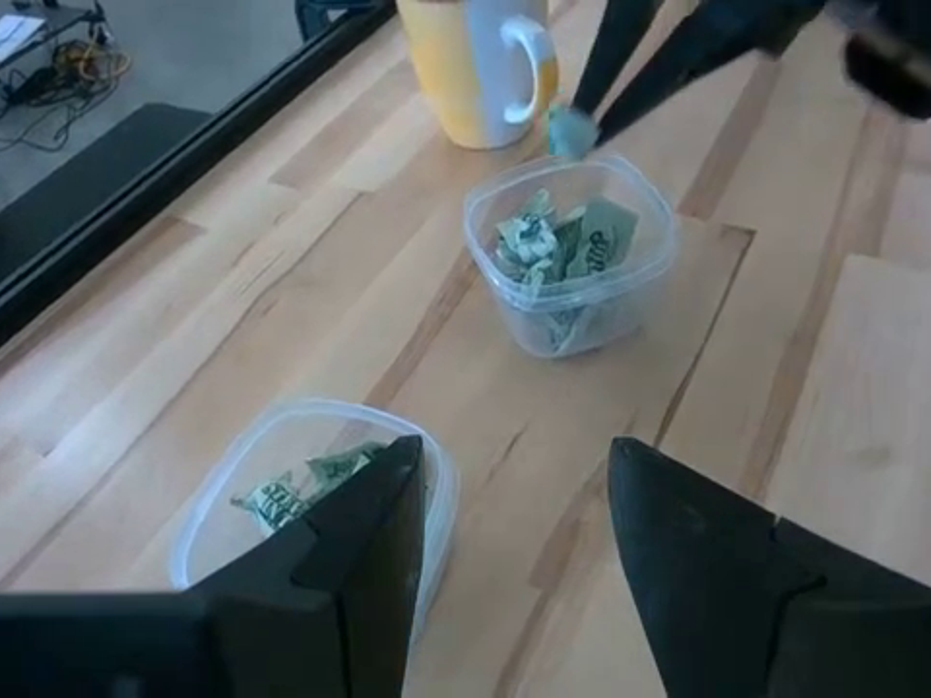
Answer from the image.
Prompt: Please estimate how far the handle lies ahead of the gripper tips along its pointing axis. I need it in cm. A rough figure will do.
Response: 27 centimeters.

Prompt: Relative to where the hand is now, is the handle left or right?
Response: Right.

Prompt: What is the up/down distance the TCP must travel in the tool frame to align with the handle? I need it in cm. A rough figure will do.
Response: 10 centimeters up.

